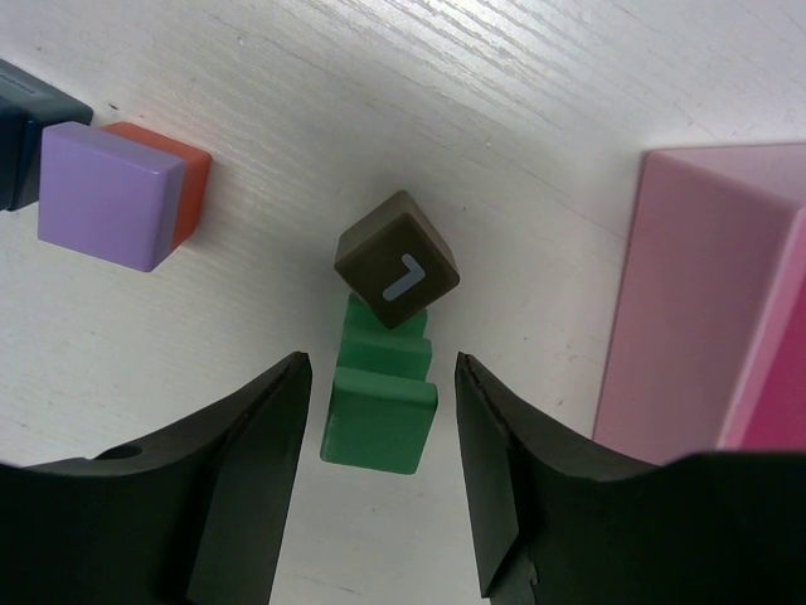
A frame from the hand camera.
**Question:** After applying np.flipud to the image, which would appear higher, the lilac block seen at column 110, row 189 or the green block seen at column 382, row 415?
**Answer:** The green block

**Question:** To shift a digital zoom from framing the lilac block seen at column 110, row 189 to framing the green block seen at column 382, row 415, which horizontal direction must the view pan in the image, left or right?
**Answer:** Right

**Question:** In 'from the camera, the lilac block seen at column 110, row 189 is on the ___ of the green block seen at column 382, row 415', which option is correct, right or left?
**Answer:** Left

